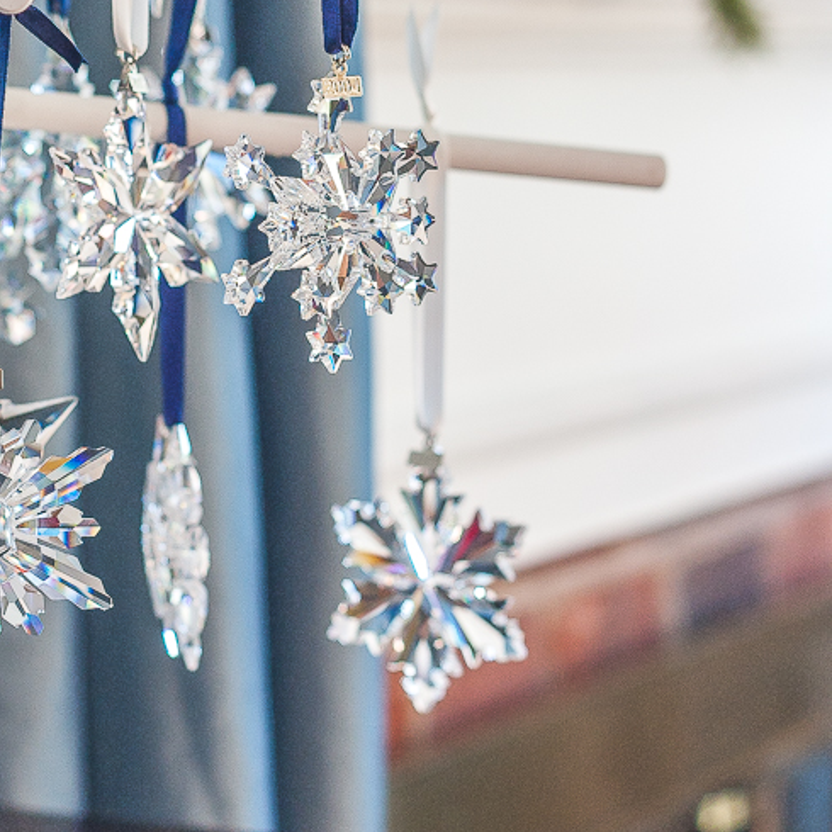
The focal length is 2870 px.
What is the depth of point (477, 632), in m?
0.750
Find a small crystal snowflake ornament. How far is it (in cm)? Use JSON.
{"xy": [338, 223], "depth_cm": 65.3}
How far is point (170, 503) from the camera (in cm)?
73.1
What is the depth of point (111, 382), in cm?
102.4
